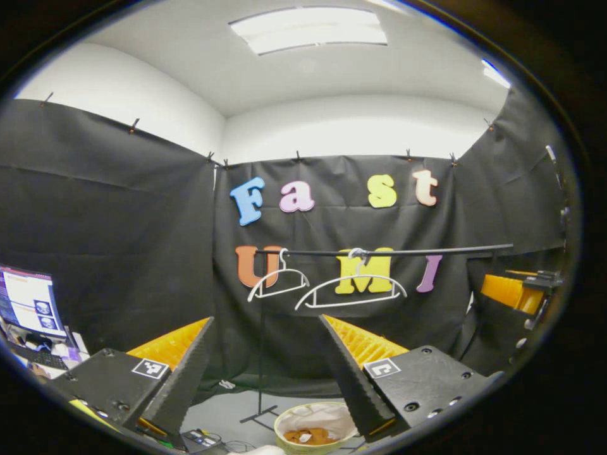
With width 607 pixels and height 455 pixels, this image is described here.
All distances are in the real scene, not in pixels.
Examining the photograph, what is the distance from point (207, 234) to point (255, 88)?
5.732 feet

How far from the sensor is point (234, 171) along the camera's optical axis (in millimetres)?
1311

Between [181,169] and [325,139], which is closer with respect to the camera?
[181,169]

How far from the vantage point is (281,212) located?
1.222 metres

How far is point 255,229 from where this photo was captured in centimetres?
123.0

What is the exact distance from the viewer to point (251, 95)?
66.09 inches

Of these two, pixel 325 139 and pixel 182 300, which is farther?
pixel 325 139

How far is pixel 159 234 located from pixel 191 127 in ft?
4.203

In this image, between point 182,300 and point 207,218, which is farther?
point 207,218

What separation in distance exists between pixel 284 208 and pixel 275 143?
905mm

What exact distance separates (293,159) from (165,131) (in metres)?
1.100

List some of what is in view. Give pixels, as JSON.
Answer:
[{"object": "brown garment", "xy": [310, 435]}, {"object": "round laundry hamper", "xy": [288, 417]}, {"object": "black rail", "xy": [377, 253]}, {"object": "lit monitor", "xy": [24, 300]}]

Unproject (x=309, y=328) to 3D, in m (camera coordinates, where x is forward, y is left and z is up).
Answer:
(1.060, -0.057, -0.672)

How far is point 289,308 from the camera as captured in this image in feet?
3.609

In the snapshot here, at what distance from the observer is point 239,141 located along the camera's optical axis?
181.4 cm

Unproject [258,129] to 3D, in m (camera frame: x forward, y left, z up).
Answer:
(1.792, 0.412, 1.129)

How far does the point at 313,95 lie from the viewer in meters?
1.791

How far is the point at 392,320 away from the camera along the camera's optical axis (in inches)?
40.12
